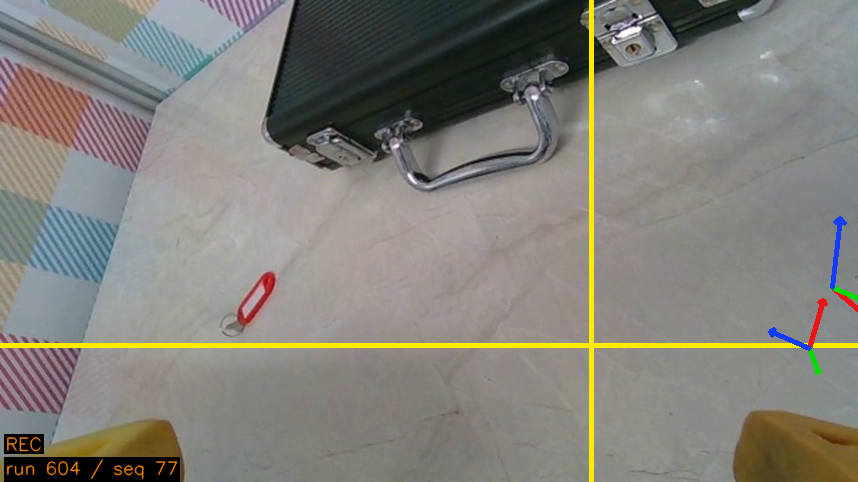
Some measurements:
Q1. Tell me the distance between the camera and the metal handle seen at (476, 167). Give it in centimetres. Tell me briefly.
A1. About 30.1cm.

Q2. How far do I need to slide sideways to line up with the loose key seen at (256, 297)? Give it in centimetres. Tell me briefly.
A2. That's 15.1cm to the left.

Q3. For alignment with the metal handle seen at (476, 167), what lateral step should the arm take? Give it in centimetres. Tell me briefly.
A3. I'd say 1.4cm to the right.

